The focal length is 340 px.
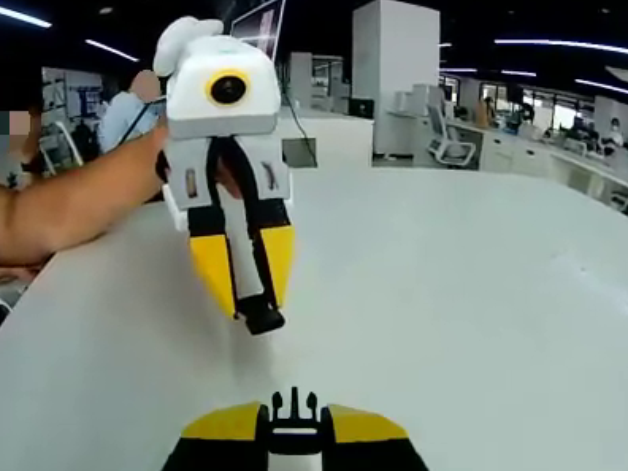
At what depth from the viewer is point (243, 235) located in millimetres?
353

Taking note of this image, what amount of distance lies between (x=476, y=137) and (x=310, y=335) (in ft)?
11.140

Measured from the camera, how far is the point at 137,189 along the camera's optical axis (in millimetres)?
313

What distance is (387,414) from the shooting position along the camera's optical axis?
0.497ft

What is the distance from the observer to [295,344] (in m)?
0.202

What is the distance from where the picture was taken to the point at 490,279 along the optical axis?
28.2 centimetres

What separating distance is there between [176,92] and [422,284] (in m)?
0.237

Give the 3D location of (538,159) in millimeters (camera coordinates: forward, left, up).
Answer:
(2190, -1778, 640)

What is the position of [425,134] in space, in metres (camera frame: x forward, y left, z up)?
(3.669, -1.309, 1.201)

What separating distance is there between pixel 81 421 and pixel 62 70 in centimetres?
604.9

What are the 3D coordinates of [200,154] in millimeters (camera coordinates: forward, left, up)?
(214, 75, 56)

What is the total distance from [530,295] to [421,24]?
17.294ft

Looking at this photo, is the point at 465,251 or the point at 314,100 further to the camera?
the point at 314,100

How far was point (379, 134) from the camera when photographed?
4669 millimetres

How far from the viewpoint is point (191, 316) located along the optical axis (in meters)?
0.224

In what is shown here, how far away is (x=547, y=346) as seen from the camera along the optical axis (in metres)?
0.193

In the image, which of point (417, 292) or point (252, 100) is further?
point (417, 292)

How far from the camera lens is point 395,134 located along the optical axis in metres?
4.632

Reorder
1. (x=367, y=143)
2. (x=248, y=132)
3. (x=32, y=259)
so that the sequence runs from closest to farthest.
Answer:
(x=248, y=132)
(x=32, y=259)
(x=367, y=143)

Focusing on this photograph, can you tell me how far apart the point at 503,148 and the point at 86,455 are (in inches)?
123.10

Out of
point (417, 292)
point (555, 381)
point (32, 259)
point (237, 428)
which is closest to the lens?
point (237, 428)

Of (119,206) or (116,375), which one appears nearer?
(116,375)
